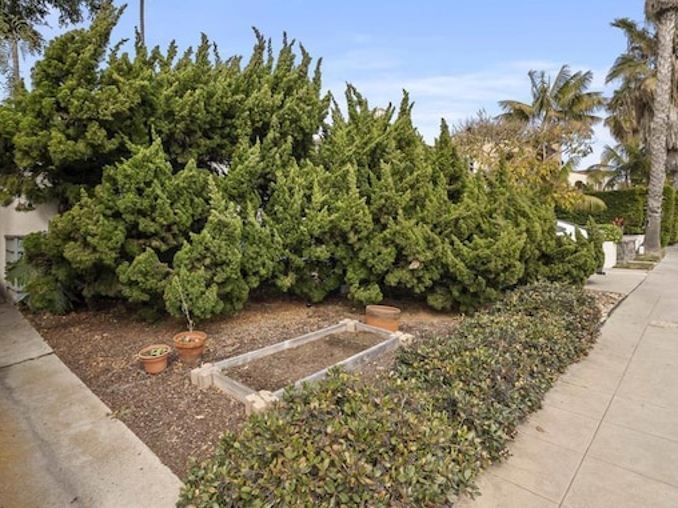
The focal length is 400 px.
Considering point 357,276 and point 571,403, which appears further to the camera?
point 357,276

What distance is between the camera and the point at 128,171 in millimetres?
4249

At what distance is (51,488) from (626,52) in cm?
2399

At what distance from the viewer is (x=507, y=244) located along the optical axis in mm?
5581

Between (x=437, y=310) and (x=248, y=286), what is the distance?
304 cm

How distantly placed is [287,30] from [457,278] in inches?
193

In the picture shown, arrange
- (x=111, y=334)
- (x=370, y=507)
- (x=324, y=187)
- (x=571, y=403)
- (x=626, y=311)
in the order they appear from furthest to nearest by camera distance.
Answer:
1. (x=626, y=311)
2. (x=324, y=187)
3. (x=111, y=334)
4. (x=571, y=403)
5. (x=370, y=507)

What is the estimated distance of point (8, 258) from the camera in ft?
19.3

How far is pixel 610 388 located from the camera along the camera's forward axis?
4.04 meters

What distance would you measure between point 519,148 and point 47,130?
1244cm

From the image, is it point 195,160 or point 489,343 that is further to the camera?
point 195,160

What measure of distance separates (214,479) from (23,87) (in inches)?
165

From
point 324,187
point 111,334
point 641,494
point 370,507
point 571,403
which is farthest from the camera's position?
point 324,187

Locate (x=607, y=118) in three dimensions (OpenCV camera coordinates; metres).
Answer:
(14.50, -7.37, 21.41)

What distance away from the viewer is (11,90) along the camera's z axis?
10.7 ft

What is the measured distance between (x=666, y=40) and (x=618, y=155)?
15.8 m

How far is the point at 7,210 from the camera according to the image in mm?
5806

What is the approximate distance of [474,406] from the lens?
298cm

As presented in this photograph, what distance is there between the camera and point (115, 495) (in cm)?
224

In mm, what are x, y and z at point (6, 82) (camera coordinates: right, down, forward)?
(-2644, -1370, 3099)

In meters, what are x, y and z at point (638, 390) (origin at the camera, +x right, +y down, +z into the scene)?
(2.99, 1.35, 4.01)

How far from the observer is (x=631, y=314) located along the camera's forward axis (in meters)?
6.83
